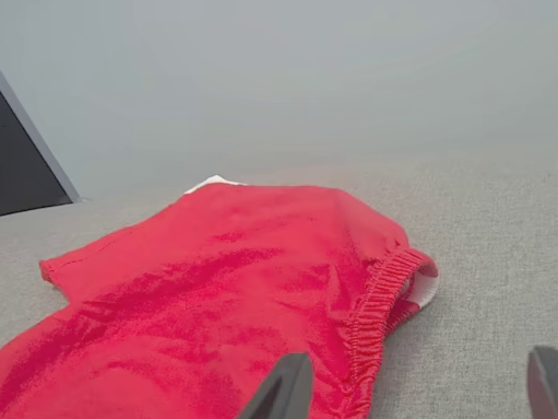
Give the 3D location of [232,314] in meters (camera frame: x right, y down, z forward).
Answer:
(-0.023, 0.053, 0.280)

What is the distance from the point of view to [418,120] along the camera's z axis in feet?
2.415

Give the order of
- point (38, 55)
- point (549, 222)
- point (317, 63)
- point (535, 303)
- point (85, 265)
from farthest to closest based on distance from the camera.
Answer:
point (38, 55) → point (317, 63) → point (85, 265) → point (549, 222) → point (535, 303)

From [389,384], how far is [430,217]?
0.145 meters

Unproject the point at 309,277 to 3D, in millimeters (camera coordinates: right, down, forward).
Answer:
(16, 35, 285)

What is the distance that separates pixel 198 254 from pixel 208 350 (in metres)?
0.082

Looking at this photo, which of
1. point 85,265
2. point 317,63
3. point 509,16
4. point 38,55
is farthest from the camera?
point 38,55

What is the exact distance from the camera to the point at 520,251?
279mm

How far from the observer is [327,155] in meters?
0.811

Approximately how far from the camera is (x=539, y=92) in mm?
656

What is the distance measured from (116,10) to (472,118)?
0.499m

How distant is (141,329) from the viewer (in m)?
0.314

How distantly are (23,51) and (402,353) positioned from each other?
33.06 inches

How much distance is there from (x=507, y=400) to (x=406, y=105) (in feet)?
1.907

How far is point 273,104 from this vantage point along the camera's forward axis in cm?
80.4

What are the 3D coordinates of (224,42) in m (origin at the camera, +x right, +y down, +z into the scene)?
(-0.067, -0.221, 0.785)

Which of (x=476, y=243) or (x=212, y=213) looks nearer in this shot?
(x=476, y=243)

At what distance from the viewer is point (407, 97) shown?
0.726 metres

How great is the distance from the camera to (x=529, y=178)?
35.6 cm

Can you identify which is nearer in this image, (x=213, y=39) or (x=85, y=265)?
(x=85, y=265)

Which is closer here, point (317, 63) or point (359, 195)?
point (359, 195)

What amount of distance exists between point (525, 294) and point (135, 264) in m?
0.244

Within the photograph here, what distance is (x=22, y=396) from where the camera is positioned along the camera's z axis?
31.3 cm
